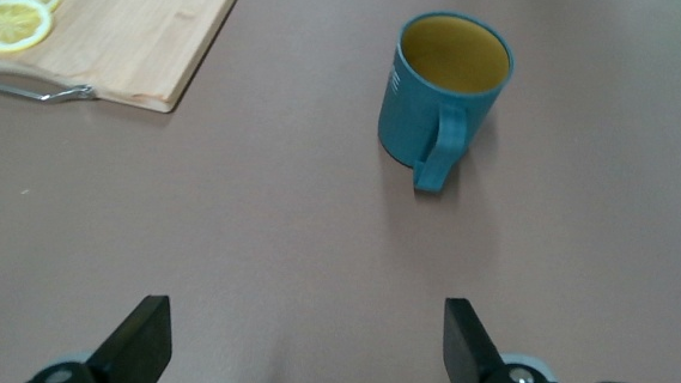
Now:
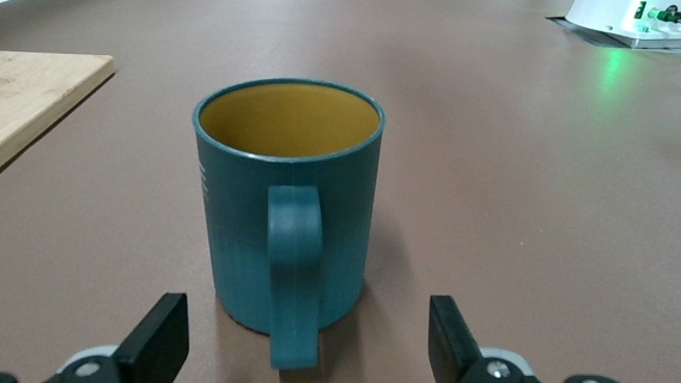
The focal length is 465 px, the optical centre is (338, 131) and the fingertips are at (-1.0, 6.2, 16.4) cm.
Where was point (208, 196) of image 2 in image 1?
[396, 93]
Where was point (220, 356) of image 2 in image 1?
[382, 171]
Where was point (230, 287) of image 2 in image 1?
[392, 139]
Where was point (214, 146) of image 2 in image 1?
[409, 71]
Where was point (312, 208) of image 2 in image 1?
[462, 122]
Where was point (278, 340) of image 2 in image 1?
[424, 175]
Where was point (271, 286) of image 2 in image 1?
[423, 148]
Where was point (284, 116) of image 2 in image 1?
[451, 48]
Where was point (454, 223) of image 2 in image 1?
[534, 115]
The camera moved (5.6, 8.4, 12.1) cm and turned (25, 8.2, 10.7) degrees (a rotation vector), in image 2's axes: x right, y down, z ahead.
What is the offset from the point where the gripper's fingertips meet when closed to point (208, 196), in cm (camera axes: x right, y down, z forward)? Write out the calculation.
In image 1: (396, 93)
Lens distortion: small
With the camera's turn undone = (396, 93) rotated by (-25, -8.2, -10.7) degrees = (341, 297)
Parallax in x = 341 - 208 = 133 px
Pixels from centre = 341 - 338 = 3 px
Depth = (focal length * move right - pixels from centre * move ahead) / parallax = (465 * 5.6 - 3 * 12.1) / 133 = (2604 - 36.3) / 133 = 2567.7 / 133 = 19.3 cm
Right of the camera = (x - centre x) * depth / focal length = (208 - 338) * 19.3 / 465 = -5.4 cm
Down from the camera = (y - centre y) * depth / focal length = (196 - 131) * 19.3 / 465 = 2.7 cm
Offset = (right, down, depth) - fingertips = (-5.4, 2.7, 19.3) - (-1.0, 6.2, 16.4) = (-4.4, -3.5, 2.9) cm
Between the fingers? no
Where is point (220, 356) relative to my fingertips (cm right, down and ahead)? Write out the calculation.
In image 1: (382, 171)
Lens distortion: small
With the camera's turn undone = (382, 171) rotated by (-25, -8.2, -10.7) degrees = (345, 393)
Parallax in x = 345 - 220 = 125 px
Pixels from centre = 345 - 338 = 7 px
Depth = (focal length * move right - pixels from centre * move ahead) / parallax = (465 * 5.6 - 7 * 12.1) / 125 = (2604 - 84.7) / 125 = 2519.3 / 125 = 20.2 cm
Right of the camera = (x - centre x) * depth / focal length = (220 - 338) * 20.2 / 465 = -5.1 cm
Down from the camera = (y - centre y) * depth / focal length = (356 - 131) * 20.2 / 465 = 9.8 cm
Offset = (right, down, depth) - fingertips = (-5.1, 9.8, 20.2) - (-1.0, 6.2, 16.4) = (-4.1, 3.6, 3.8) cm
Between the fingers? no
